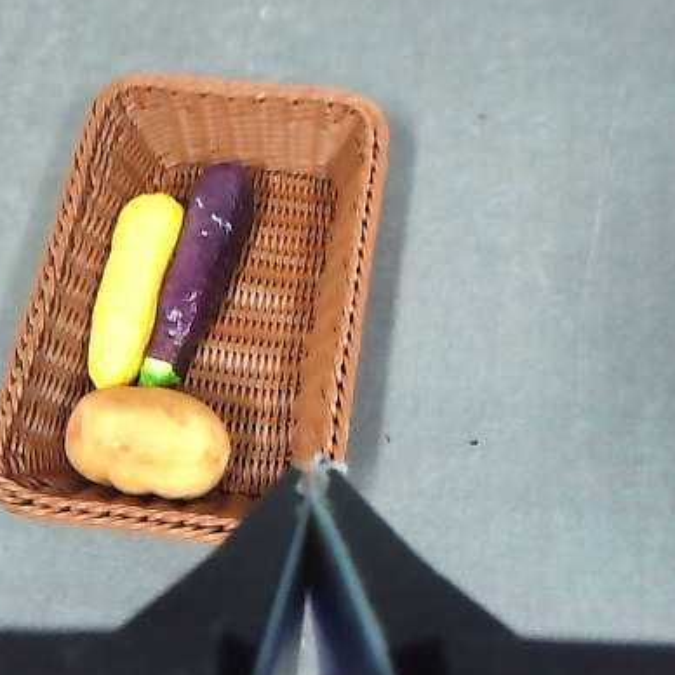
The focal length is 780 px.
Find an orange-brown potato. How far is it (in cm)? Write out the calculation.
Location: (147, 441)
Opposite edges: (65, 432), (233, 450)
Size in pixels = sqrt((233 - 65)^2 + (450 - 432)^2) = 169 px
Real size ≈ 9.2 cm
Depth = focal length * real size / size in pixels = 780 * 9.2 / 169 = 42.5 cm
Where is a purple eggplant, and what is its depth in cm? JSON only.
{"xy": [199, 270], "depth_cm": 48.1}
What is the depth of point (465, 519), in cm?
47.0
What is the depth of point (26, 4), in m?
0.633
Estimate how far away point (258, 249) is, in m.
0.528
